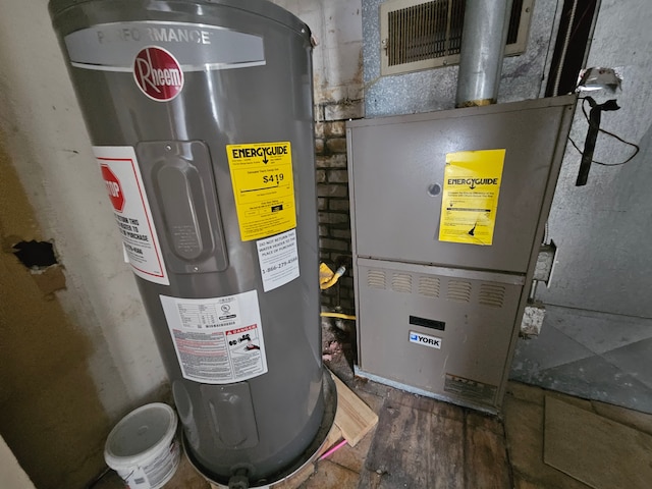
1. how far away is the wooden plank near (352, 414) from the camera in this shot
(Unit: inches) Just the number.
32.6
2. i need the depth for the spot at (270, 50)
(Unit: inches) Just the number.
18.4
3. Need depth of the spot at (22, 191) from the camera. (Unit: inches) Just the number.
23.6
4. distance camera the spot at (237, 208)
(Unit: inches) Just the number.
19.2
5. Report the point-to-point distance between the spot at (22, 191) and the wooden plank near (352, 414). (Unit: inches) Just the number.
33.9
